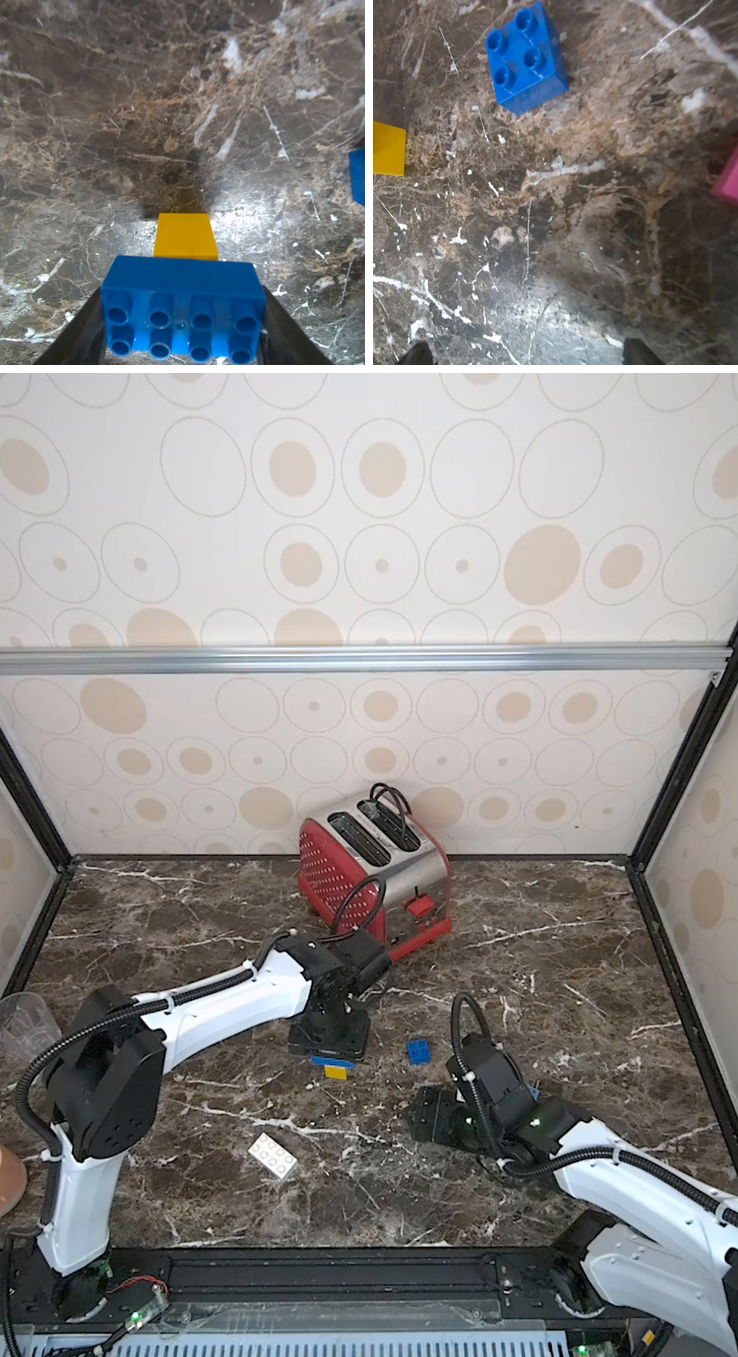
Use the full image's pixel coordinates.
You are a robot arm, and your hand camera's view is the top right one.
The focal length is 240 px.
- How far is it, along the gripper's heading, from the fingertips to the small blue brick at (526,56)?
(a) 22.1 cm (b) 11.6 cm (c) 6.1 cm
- c
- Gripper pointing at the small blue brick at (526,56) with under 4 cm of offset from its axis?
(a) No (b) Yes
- a
